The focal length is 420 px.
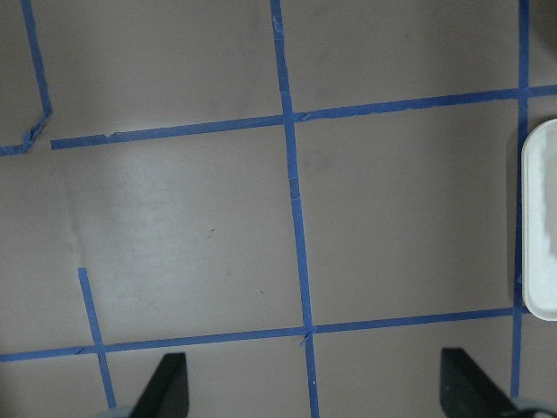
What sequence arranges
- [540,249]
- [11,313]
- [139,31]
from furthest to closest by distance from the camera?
[11,313]
[540,249]
[139,31]

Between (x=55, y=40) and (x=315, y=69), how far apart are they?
260 millimetres

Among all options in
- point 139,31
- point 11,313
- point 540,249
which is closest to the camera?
point 139,31

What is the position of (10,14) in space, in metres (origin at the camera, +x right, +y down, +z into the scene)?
(-0.264, -0.191, 0.407)

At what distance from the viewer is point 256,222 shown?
0.452 metres

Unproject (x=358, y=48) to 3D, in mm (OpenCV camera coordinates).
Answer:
(79, -158, 408)

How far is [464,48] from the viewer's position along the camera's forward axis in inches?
15.94

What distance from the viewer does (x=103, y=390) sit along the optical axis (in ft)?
1.657

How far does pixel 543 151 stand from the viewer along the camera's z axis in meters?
0.424

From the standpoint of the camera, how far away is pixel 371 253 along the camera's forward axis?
45.7 cm

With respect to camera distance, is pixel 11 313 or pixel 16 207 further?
pixel 11 313

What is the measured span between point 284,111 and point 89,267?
0.275 meters

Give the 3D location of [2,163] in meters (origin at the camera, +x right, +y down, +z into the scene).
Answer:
(-0.292, -0.048, 0.440)

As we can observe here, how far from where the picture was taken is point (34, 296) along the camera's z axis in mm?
476

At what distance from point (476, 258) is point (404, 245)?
0.081 metres

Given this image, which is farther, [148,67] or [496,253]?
[496,253]

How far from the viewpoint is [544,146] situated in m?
0.423

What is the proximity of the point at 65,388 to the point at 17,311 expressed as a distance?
111mm

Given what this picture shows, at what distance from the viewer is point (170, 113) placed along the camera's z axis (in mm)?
426

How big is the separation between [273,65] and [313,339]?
1.005 ft

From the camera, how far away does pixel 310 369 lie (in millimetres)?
492

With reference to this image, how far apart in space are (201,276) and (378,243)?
20.0 centimetres
